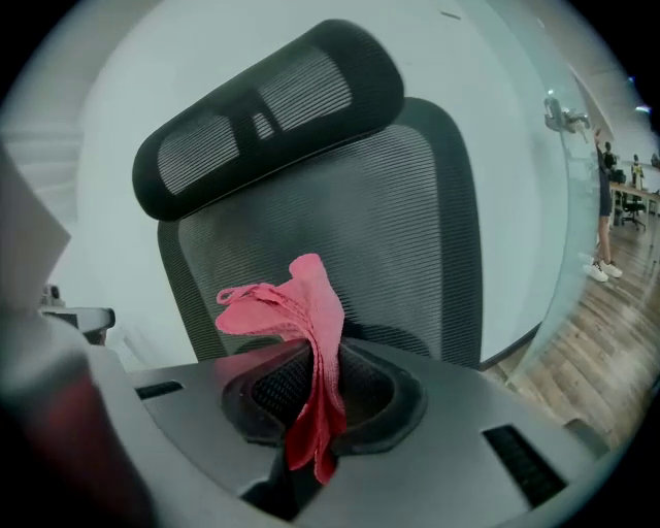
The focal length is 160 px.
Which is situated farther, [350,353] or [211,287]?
[211,287]

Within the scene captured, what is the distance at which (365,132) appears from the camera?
0.439 feet

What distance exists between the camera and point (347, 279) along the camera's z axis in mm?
176

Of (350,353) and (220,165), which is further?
(220,165)

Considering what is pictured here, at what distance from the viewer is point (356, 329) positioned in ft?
0.561

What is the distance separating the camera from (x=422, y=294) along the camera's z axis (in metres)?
0.159

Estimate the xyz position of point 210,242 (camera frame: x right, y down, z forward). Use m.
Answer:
(-0.189, -0.030, 0.212)

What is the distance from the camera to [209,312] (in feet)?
0.708

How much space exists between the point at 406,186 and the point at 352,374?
187 mm

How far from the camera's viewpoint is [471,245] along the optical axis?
5.74 inches

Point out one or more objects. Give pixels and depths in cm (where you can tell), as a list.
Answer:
- headrest (268, 104)
- pink cloth (299, 330): 9.9 cm

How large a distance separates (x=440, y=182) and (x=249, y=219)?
24.6 cm

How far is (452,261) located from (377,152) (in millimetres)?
153

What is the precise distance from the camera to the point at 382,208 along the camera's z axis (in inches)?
6.48

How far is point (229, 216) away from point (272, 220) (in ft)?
0.248

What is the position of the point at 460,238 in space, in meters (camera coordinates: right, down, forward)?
(0.152, -0.027, 0.149)

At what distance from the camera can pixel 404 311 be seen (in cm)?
16.1

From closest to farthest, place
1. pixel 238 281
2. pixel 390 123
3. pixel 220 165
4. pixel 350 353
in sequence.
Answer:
pixel 350 353, pixel 390 123, pixel 220 165, pixel 238 281
